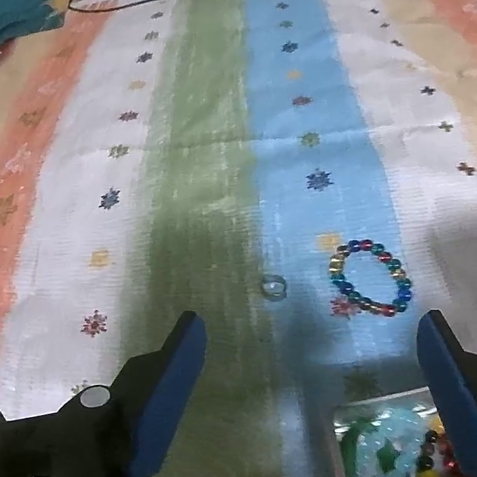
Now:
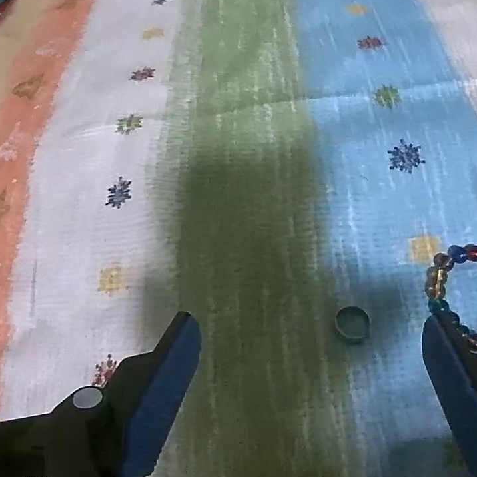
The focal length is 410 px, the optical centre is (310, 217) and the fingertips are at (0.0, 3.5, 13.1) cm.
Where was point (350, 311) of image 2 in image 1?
[274, 280]
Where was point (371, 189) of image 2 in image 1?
[292, 201]
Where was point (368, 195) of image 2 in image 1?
[290, 205]
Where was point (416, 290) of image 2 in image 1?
[323, 269]
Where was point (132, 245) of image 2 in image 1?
[117, 235]
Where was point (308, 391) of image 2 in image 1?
[241, 330]
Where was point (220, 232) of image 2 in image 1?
[183, 227]
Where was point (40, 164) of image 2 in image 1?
[45, 176]
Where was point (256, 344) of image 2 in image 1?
[205, 299]
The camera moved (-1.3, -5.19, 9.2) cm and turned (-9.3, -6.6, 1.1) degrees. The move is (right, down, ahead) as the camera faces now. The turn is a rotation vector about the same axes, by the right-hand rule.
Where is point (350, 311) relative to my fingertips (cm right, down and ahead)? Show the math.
In image 1: (274, 280)
Lens distortion: small
Corrected for the turn = (274, 280) rotated by (9.3, 6.6, -1.1) degrees = (322, 213)
Shift in y = 213 - 311 = -98 px
Pixels from centre = 213 - 217 = -4 px
Depth = (focal length * move down - pixels from centre * move ahead) / shift = (410 * (-5.19) - (-4) * 9.2) / (-98) = (-2127.9 - (-36.8)) / (-98) = -2091.1 / (-98) = 21.3 cm
Right of the camera: about 2.2 cm
Down from the camera: about 5.0 cm
From the fingertips = (right, down, depth) - fingertips = (2.2, 5.0, 21.3) - (0.0, 3.5, 13.1) = (2.2, 1.5, 8.2) cm
Between the fingers? no
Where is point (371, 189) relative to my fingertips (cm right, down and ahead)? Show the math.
In image 1: (292, 201)
Lens distortion: small
Corrected for the turn = (292, 201) rotated by (9.3, 6.6, -1.1) degrees = (339, 133)
Shift in y = 133 - 189 = -56 px
Pixels from centre = 133 - 217 = -84 px
Depth = (focal length * move down - pixels from centre * move ahead) / shift = (410 * (-5.19) - (-84) * 9.2) / (-56) = (-2127.9 - (-772.8)) / (-56) = -1355.1 / (-56) = 24.2 cm
Right of the camera = (x - centre x) * depth / focal length = (371 - 310) * 24.2 / 410 = 3.6 cm
Down from the camera = (y - centre y) * depth / focal length = (189 - 217) * 24.2 / 410 = -1.7 cm
From the fingertips = (right, down, depth) - fingertips = (3.6, -1.7, 24.2) - (0.0, 3.5, 13.1) = (3.6, -5.2, 11.1) cm
Between the fingers? no
